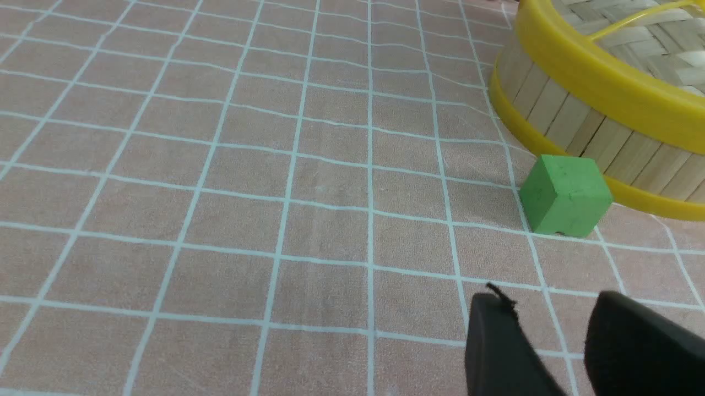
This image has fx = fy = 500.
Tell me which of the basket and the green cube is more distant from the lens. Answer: basket
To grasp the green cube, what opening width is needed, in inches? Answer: 2.1
